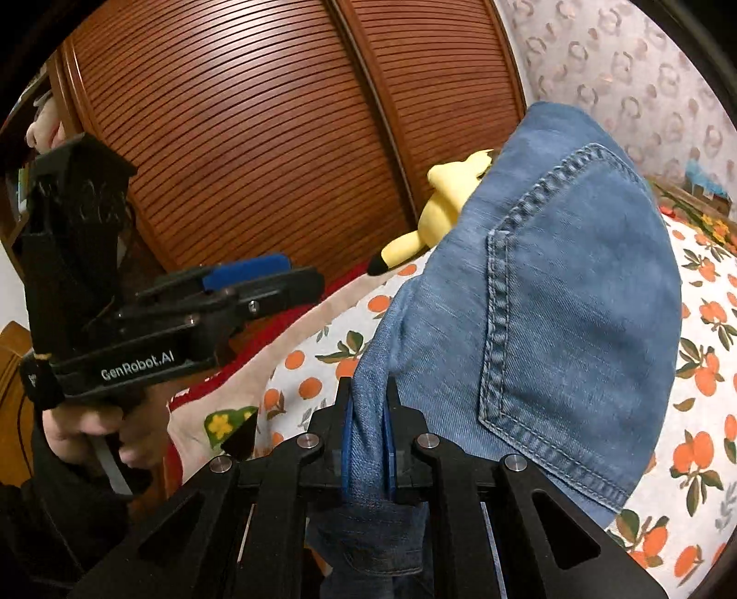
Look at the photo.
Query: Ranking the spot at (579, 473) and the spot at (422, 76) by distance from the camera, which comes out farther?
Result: spot at (422, 76)
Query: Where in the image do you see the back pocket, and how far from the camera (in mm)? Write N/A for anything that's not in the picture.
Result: (567, 323), 118 millimetres
